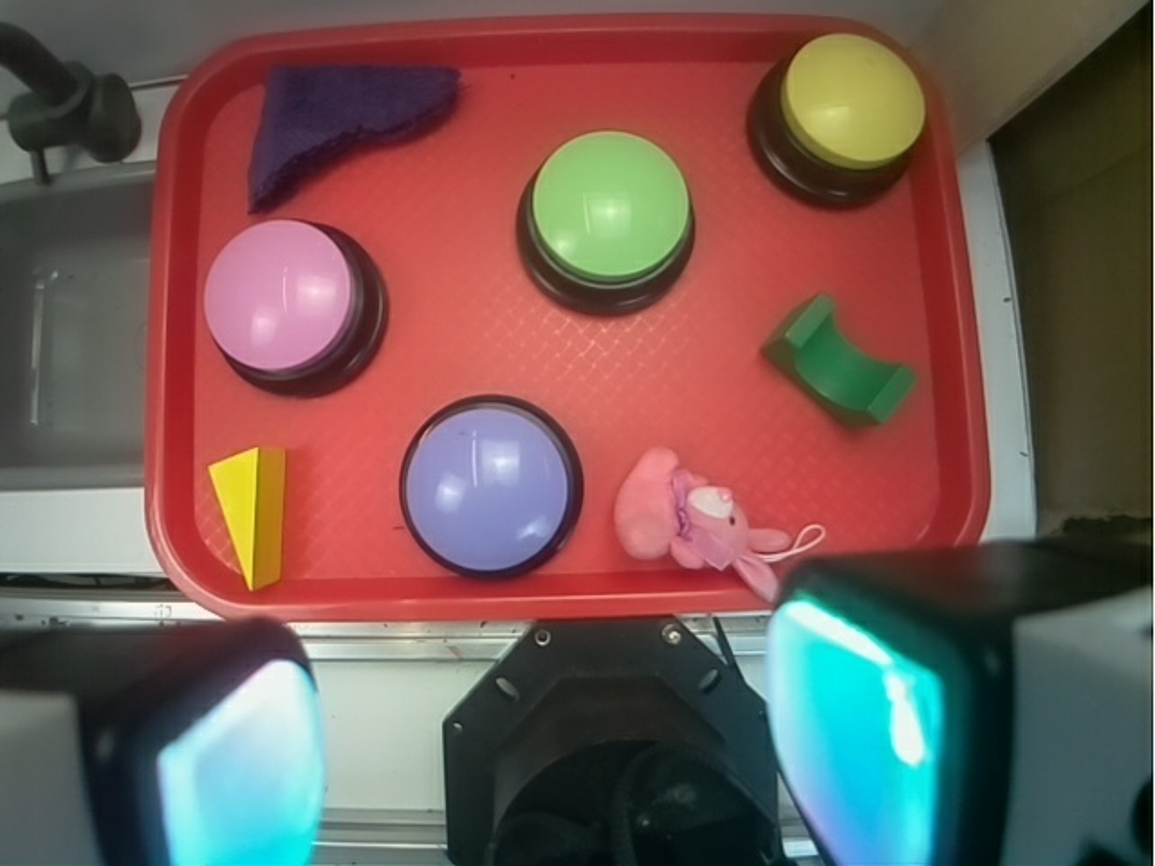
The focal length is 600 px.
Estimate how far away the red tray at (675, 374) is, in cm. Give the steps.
Actual span: about 39.9 cm
Edges: (151, 328), (972, 306)
Apparent span = sqrt((972 - 151)^2 + (328 - 306)^2) = 821 px
Depth = focal length * actual span / apparent span = 600 * 39.9 / 821 = 29.2 cm
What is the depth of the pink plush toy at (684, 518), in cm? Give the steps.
Actual span: about 7.7 cm
Edges: (621, 487), (769, 562)
Apparent span = sqrt((769 - 621)^2 + (562 - 487)^2) = 166 px
Depth = focal length * actual span / apparent span = 600 * 7.7 / 166 = 27.8 cm
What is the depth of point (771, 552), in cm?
27.8
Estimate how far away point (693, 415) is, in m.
0.294
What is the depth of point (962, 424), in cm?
28.2
